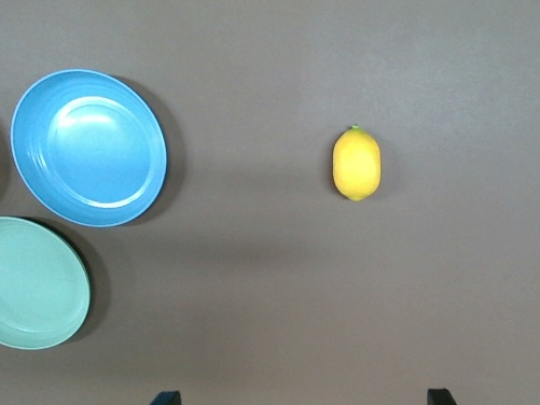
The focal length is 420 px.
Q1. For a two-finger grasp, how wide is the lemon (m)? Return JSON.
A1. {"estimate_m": 0.056}

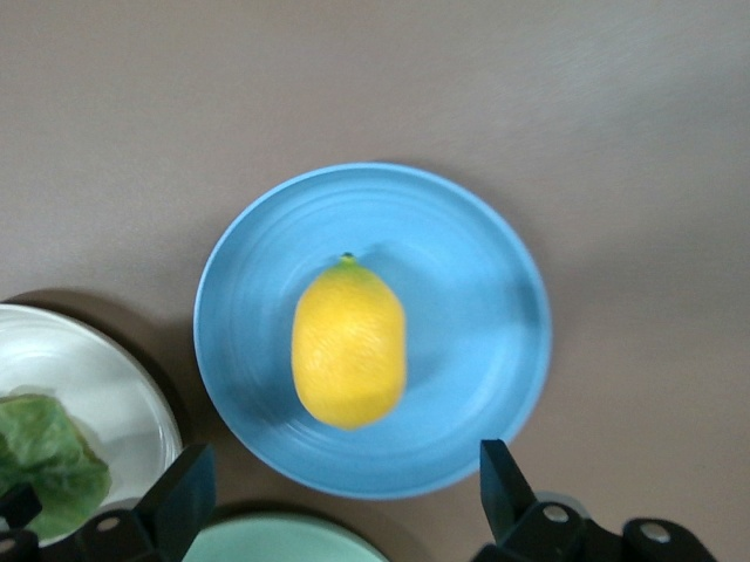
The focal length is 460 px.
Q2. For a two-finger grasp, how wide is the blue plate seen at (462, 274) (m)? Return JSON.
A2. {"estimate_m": 0.195}

